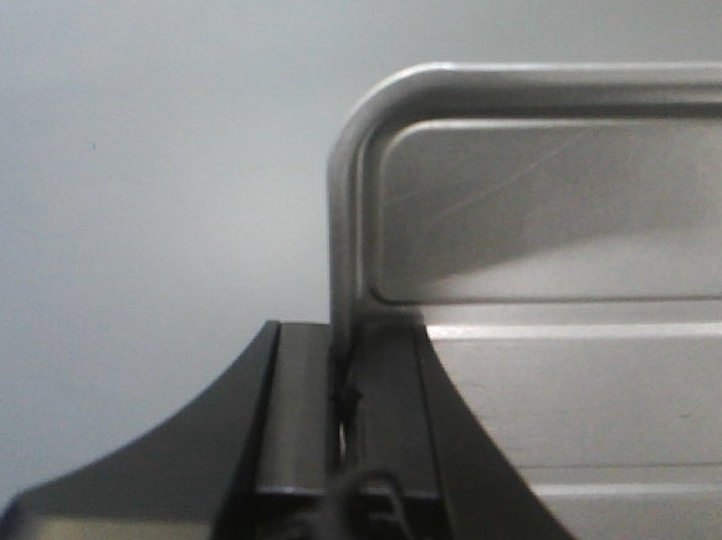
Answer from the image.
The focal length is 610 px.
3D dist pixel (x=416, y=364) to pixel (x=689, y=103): 6.9 cm
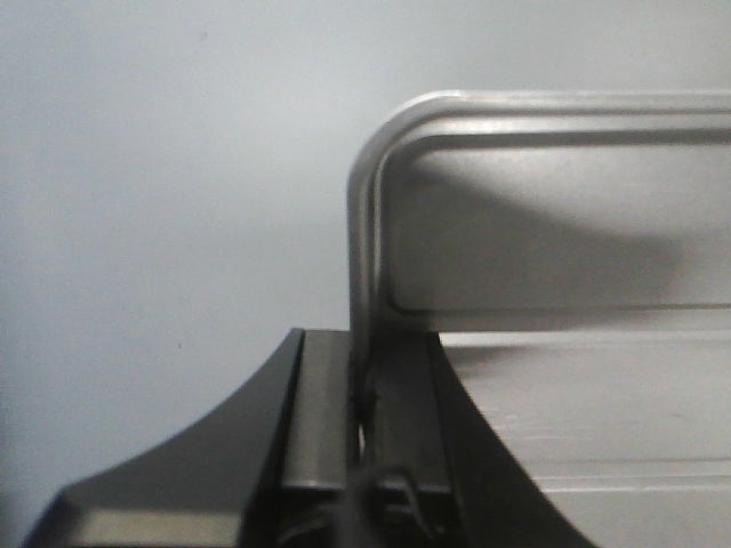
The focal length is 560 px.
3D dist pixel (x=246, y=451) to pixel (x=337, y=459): 1.6 cm
